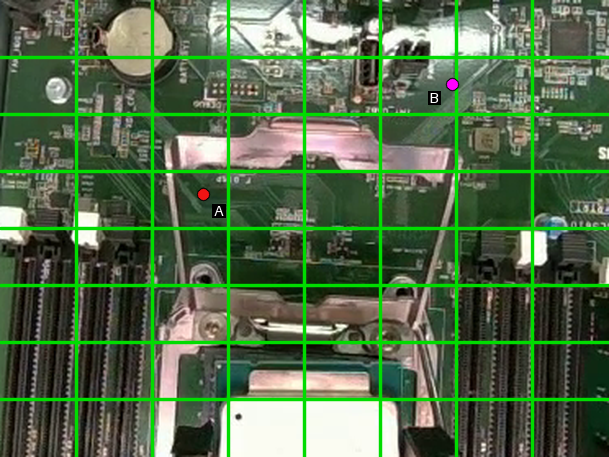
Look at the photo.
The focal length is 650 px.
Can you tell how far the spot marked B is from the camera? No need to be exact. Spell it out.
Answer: nineteen centimetres
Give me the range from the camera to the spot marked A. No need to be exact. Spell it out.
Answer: eighteen centimetres
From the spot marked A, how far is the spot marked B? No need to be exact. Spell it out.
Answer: eight centimetres
